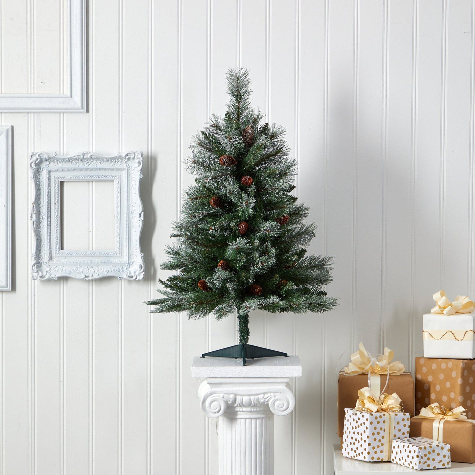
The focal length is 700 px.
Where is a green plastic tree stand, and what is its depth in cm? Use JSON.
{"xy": [245, 352], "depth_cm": 214.7}
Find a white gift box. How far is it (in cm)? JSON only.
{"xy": [372, 434], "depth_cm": 214.2}
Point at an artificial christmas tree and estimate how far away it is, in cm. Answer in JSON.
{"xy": [243, 228], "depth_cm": 205.5}
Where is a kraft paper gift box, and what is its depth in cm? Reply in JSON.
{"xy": [375, 382], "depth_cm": 225.6}
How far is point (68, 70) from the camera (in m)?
2.53
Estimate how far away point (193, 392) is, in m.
2.51
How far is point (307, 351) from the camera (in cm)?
250.5
